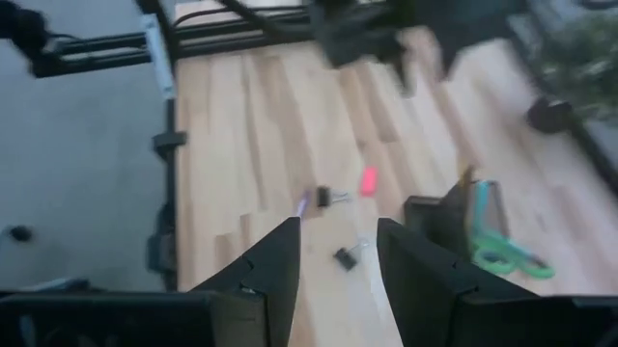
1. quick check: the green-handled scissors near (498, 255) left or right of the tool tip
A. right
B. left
A
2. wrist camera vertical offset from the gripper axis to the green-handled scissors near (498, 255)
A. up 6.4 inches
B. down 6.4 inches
B
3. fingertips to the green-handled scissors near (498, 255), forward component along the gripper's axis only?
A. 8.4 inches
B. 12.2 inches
A
